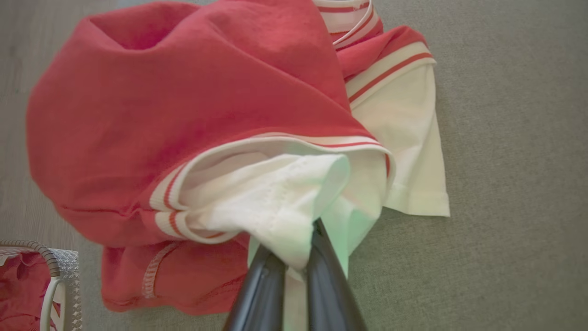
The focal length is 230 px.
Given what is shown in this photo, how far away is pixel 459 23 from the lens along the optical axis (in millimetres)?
255

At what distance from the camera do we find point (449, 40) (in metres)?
0.243

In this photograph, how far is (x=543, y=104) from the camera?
22.5cm

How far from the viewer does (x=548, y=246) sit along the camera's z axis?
0.543 ft

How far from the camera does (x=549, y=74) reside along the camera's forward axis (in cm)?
24.1

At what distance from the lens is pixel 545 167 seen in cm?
19.8

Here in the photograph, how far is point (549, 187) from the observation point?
18.9cm

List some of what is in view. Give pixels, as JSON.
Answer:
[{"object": "seat", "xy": [505, 184]}]
